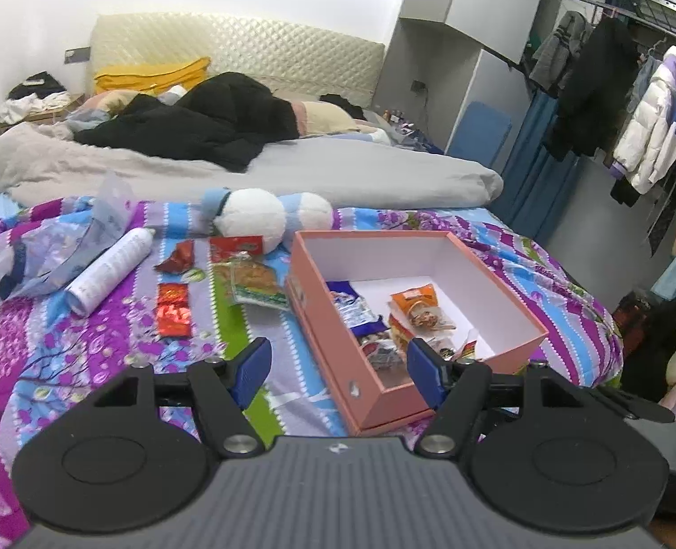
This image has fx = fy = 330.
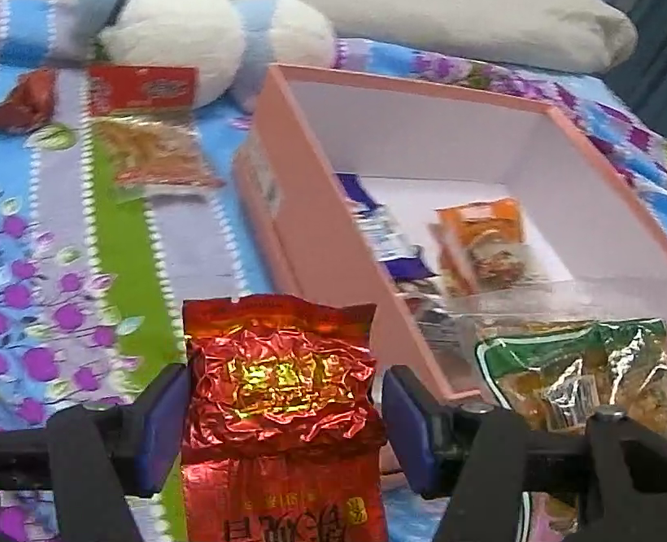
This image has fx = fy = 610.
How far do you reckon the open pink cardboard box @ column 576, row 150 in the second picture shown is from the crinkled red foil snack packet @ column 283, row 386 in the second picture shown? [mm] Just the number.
545
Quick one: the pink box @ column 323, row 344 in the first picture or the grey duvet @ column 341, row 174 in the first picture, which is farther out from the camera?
grey duvet
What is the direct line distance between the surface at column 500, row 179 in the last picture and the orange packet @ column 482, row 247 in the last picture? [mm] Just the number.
169
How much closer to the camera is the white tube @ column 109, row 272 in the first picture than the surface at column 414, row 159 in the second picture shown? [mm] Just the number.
156
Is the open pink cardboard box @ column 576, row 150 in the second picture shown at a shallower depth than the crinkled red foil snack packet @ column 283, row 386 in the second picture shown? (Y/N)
N
